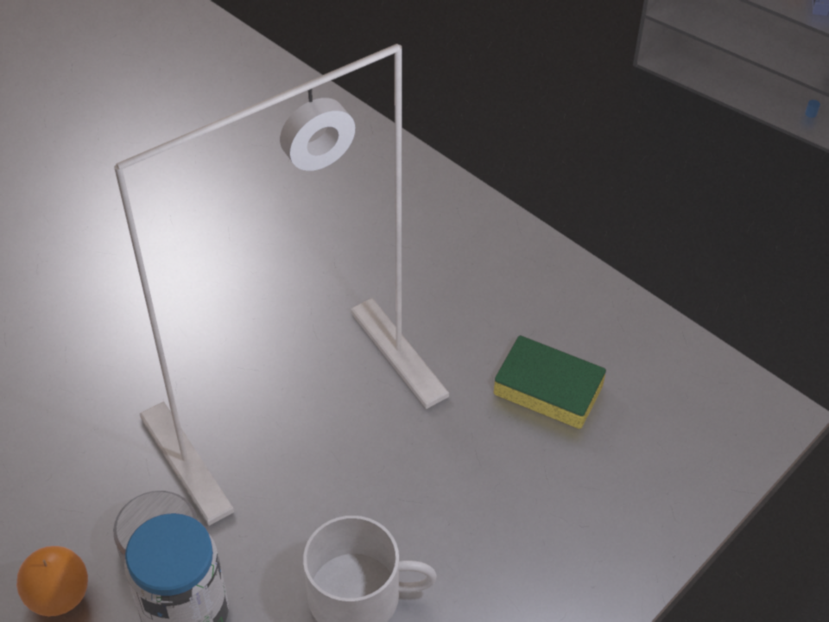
Guess how far the sponge at (x=549, y=381) is from the lens.
Options: 0.6 m | 1.0 m | 1.5 m
Answer:
1.5 m
Which object has the greater depth, point (x=333, y=282) or the mug at (x=357, y=572)?
Options: the mug at (x=357, y=572) | point (x=333, y=282)
Answer:
point (x=333, y=282)
I want to know how far the jar at (x=175, y=571) is from the camera.
Options: 1.3 m | 5.6 m | 2.7 m
Answer:
1.3 m
Estimate depth: point (x=190, y=526).
Options: 0.8 m | 1.3 m
Answer:
1.3 m
